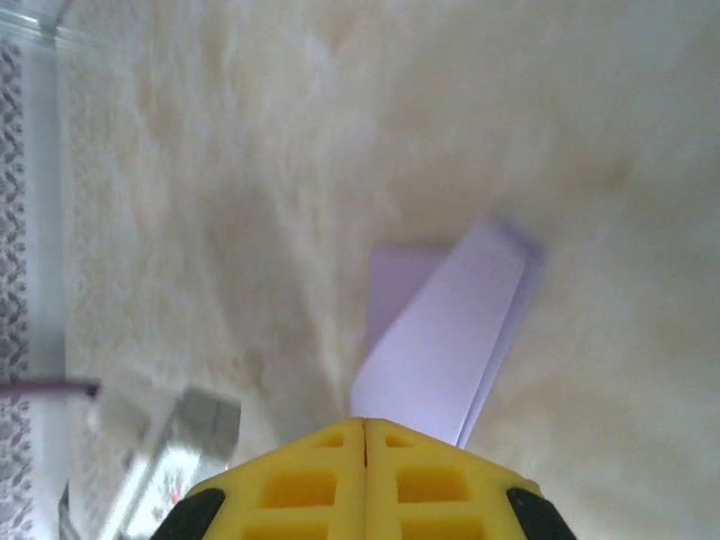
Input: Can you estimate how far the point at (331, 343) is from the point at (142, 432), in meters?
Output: About 0.092 m.
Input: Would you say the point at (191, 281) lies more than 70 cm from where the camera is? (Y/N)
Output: N.
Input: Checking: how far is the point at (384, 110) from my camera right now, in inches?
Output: About 7.4 in.
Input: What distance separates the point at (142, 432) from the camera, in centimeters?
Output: About 14.7 cm.
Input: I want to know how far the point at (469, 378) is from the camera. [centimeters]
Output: About 16.0 cm.
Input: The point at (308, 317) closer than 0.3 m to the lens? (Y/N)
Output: Y.
